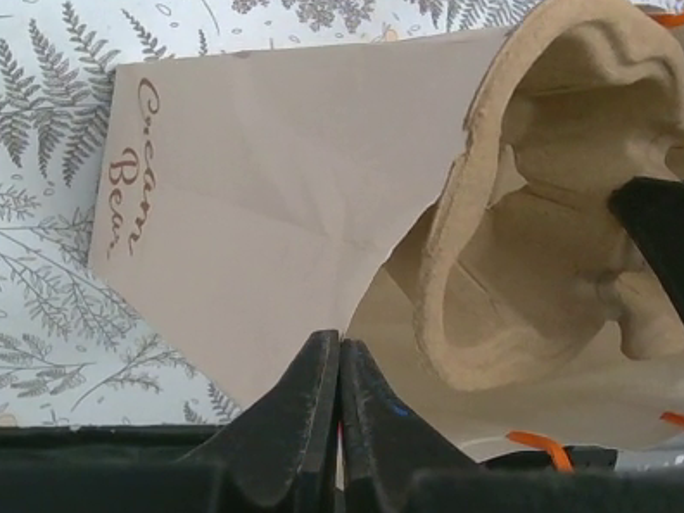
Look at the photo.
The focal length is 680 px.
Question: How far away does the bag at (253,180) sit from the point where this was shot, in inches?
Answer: It's roughly 8.2 in from the lens.

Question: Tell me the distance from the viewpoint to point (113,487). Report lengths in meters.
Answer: Depth: 0.032 m.

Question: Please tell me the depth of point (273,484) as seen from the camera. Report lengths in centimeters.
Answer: Around 7.0 cm.

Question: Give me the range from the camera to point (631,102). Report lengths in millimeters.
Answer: About 199 mm from the camera.

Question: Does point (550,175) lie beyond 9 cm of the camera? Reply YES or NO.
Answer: YES

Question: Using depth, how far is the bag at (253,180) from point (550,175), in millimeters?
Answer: Just about 94 mm.

